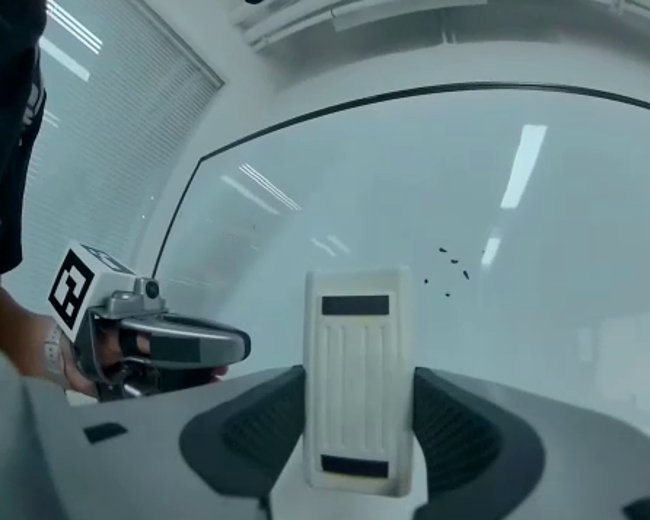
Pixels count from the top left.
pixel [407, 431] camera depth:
75 millimetres
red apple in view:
No
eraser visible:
Yes
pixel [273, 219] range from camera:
375 millimetres
